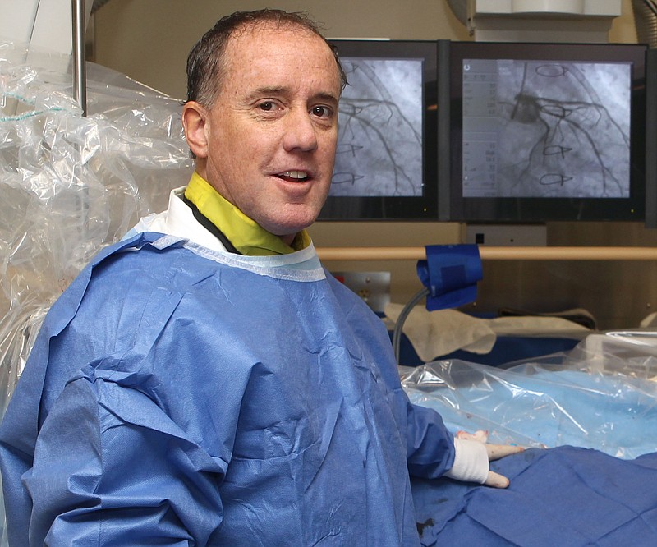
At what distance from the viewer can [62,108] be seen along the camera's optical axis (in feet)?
3.61

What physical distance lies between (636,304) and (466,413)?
1278mm

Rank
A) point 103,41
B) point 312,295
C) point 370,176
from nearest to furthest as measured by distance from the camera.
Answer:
point 312,295, point 370,176, point 103,41

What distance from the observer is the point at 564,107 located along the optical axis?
6.56 feet

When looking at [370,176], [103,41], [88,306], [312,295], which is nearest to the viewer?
[88,306]

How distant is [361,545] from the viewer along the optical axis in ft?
2.74

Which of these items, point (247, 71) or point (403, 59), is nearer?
point (247, 71)

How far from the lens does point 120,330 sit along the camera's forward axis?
75cm

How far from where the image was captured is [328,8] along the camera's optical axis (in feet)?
8.00

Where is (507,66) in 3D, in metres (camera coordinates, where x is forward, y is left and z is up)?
(1.99, -0.46, 0.53)

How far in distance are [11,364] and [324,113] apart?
51 cm

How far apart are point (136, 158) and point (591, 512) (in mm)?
828

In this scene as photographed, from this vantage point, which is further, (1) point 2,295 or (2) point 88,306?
(1) point 2,295

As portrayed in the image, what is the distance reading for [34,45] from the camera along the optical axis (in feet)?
3.96

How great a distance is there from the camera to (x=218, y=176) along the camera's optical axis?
907 millimetres

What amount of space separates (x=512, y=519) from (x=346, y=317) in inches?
13.6

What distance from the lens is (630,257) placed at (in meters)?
1.76

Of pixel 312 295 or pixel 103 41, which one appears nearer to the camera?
pixel 312 295

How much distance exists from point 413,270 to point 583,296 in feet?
1.88

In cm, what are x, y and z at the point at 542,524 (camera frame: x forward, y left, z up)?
(100, -28, -33)

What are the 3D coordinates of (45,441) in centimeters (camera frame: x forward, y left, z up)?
(71, 26, -16)

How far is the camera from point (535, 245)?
6.60ft

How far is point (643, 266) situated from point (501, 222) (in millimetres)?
715
